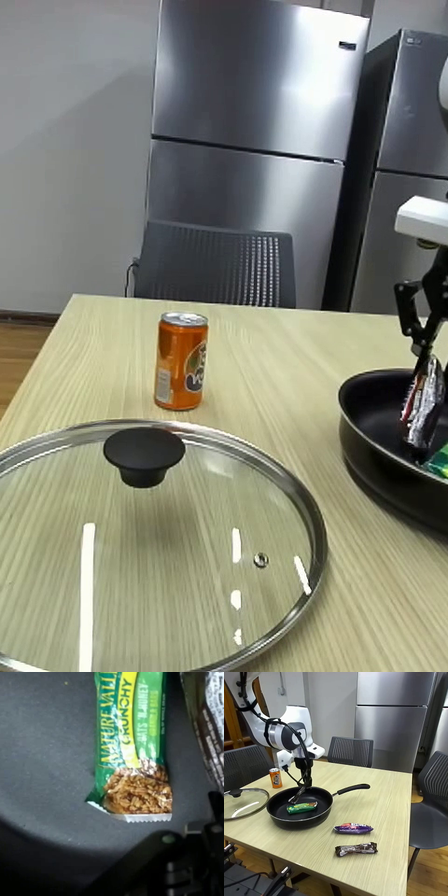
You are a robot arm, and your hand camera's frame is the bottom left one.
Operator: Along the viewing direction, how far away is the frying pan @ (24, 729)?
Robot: 22.3 cm
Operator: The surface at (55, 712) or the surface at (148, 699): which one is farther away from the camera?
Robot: the surface at (55, 712)
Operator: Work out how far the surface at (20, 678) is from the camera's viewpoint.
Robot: 21.2 cm
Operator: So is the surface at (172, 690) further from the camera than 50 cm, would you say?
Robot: no
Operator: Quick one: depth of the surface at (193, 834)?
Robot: 12.5 cm
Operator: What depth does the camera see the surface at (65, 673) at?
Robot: 20.8 cm
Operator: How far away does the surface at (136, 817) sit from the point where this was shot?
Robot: 22.1 cm
